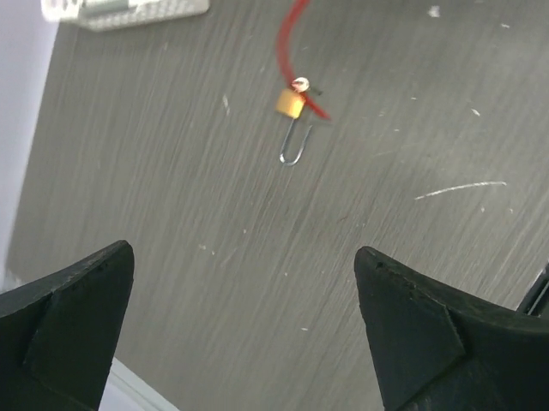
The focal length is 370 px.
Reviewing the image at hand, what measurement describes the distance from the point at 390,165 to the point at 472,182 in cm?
7.7

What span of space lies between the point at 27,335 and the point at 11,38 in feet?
2.04

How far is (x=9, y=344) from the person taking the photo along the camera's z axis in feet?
0.22

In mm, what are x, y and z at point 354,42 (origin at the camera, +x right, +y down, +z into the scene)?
(84, -173, 399)

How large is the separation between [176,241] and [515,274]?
389 millimetres

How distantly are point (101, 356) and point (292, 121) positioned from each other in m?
0.36

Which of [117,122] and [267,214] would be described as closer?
[267,214]

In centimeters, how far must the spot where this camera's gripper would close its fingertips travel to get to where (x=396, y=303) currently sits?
6.4

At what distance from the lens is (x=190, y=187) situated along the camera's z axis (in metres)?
0.49

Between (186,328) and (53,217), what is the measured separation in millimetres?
297

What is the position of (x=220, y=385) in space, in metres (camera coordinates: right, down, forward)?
(-0.073, 0.246, 0.497)

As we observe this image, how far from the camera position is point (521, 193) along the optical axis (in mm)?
359

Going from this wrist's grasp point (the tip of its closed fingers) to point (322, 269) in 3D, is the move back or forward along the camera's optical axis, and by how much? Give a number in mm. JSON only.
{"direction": "forward", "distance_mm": 284}

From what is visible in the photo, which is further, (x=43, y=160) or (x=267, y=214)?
(x=43, y=160)

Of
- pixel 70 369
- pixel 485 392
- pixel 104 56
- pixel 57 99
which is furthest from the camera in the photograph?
pixel 57 99

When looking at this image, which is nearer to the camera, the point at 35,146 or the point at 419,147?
the point at 419,147

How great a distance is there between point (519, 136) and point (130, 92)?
0.46m

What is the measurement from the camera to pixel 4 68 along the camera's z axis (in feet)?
1.73

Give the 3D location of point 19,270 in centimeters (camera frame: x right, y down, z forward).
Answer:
(-46.1, 11.7, 63.2)

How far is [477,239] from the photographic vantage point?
0.38 meters

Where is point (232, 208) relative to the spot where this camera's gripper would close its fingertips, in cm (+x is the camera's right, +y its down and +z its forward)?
(-4.0, -1.5, 31.8)

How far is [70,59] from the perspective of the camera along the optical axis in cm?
54.5

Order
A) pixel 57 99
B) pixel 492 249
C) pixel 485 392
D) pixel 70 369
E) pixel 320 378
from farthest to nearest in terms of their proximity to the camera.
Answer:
pixel 57 99, pixel 320 378, pixel 492 249, pixel 70 369, pixel 485 392

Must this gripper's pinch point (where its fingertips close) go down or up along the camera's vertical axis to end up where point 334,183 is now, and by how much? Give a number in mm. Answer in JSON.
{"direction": "up", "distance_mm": 43}

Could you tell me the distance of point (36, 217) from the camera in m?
0.60

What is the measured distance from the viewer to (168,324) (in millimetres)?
520

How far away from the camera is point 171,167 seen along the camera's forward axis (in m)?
0.49
